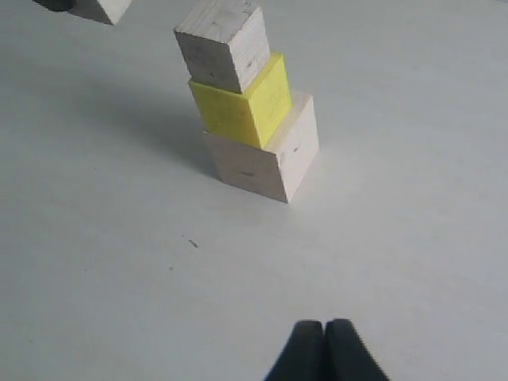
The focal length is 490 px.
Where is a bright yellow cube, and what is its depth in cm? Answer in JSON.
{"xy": [247, 117], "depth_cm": 41.7}
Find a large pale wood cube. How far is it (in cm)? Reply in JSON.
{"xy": [271, 172], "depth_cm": 47.4}
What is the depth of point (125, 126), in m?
0.600
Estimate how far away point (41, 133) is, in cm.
60.9
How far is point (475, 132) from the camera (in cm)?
53.9
